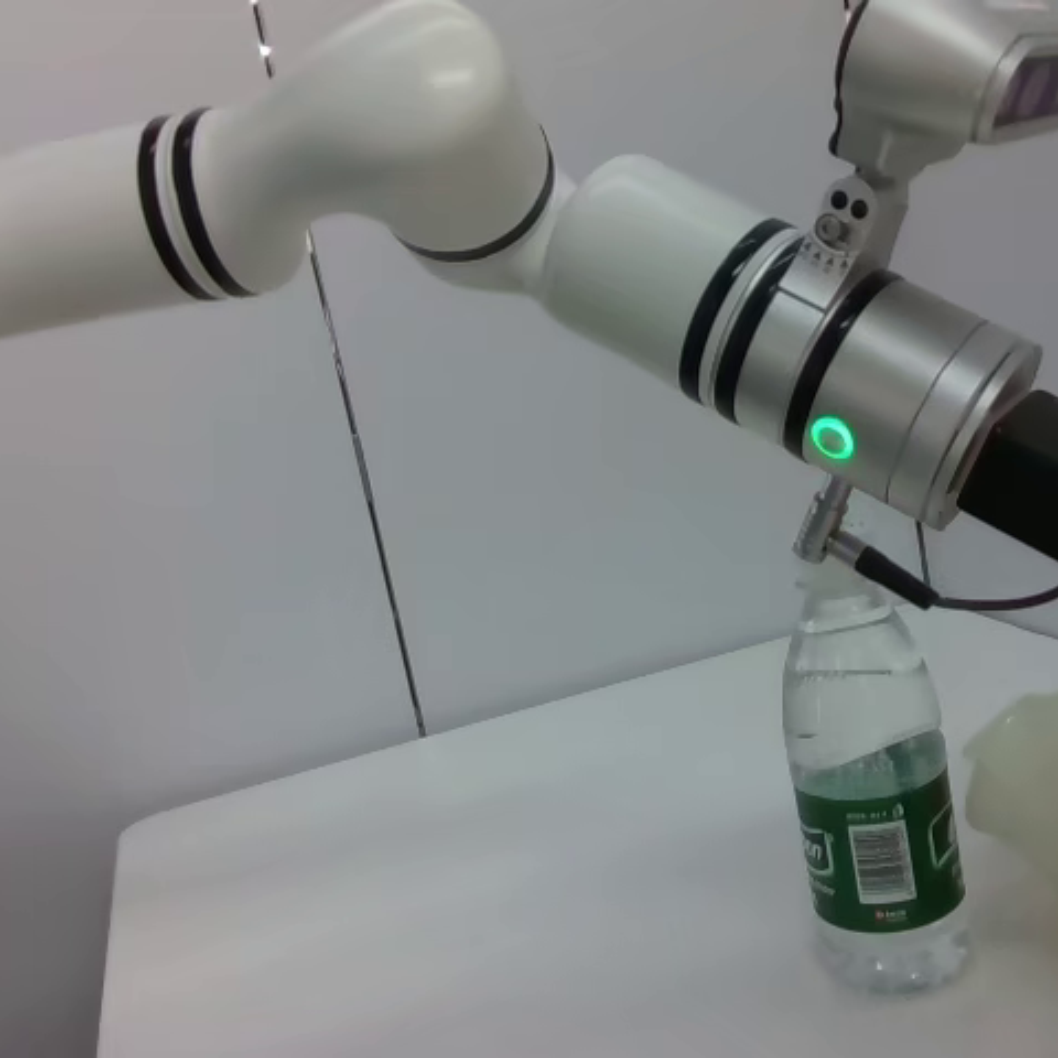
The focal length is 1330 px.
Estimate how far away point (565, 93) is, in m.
0.902
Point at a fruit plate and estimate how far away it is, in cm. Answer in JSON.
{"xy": [1048, 761], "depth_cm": 60.7}
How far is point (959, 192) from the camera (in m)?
0.883
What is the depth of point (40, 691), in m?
0.856
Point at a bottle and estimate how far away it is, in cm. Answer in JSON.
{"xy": [867, 748], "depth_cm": 49.4}
